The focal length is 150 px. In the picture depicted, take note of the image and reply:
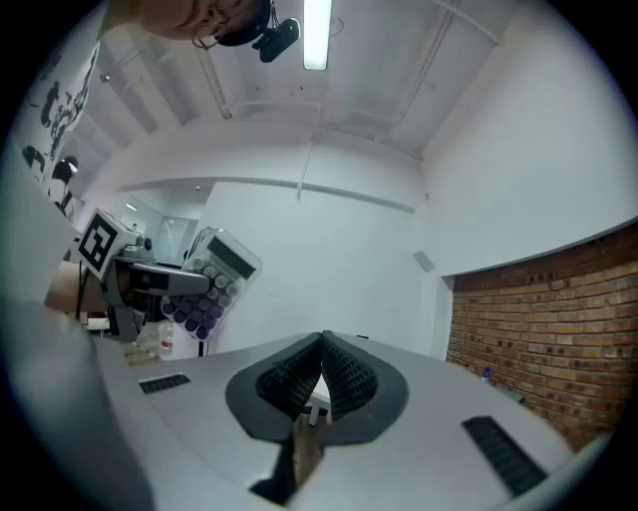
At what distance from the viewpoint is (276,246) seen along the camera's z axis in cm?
144.7

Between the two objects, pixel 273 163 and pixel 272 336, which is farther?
pixel 273 163

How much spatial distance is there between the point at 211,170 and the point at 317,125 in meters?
1.593

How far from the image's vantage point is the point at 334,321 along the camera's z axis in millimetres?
1309

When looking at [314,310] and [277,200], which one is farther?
[277,200]

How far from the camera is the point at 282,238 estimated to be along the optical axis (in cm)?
147.0

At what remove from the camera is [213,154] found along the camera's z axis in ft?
5.354

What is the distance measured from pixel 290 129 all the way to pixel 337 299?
2352 millimetres

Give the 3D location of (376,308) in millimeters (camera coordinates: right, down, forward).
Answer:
(530, 519, 1357)

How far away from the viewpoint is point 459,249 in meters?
1.114

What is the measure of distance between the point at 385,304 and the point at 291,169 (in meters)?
1.801

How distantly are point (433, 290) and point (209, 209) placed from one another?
8.626 feet

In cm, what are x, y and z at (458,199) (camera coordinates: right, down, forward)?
(137.7, -56.1, 115.6)

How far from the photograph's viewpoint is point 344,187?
1589 mm

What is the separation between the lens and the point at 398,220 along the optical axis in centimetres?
160.8

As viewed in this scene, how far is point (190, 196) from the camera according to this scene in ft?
10.675

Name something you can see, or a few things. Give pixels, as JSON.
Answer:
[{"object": "calculator", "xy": [216, 278]}]

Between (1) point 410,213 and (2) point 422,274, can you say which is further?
(1) point 410,213
